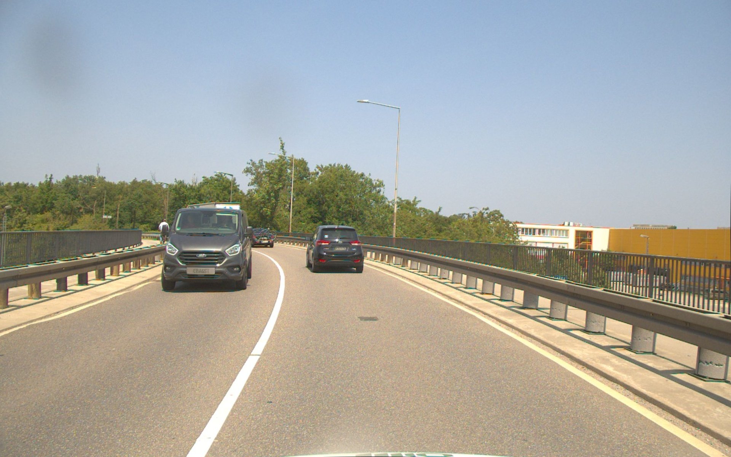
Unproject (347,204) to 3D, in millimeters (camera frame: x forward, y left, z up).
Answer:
(65050, 2581, 2061)

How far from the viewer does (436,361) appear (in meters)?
7.07

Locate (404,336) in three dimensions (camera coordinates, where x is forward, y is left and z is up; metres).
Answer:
(8.85, -0.48, -1.53)

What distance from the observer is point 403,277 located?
1916cm

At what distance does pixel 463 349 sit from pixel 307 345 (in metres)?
2.01

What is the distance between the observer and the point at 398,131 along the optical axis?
36836 millimetres

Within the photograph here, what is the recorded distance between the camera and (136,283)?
52.5ft

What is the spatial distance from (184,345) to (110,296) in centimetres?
627

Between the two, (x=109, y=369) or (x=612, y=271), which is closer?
(x=109, y=369)

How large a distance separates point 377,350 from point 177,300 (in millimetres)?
6758

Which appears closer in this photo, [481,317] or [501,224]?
[481,317]

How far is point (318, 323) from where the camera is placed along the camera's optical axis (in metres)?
9.95

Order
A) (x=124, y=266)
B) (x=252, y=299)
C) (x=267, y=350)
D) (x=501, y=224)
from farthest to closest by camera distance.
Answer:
1. (x=501, y=224)
2. (x=124, y=266)
3. (x=252, y=299)
4. (x=267, y=350)

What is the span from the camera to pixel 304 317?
1058cm

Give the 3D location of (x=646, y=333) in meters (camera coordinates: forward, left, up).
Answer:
(7.29, -3.26, -1.22)

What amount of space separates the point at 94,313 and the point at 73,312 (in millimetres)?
343

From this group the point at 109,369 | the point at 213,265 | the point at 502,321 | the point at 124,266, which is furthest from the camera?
the point at 124,266

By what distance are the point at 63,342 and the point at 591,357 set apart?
6844 millimetres

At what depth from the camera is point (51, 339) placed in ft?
28.0

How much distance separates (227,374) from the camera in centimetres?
649

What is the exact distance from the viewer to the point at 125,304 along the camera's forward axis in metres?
12.4

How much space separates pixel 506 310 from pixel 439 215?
64.9 metres

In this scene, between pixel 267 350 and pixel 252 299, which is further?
pixel 252 299
